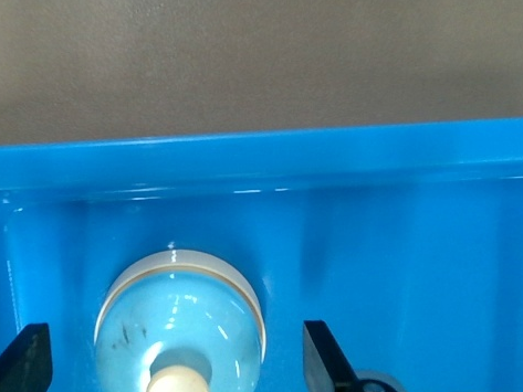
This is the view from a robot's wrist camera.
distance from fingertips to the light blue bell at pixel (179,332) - 3 cm
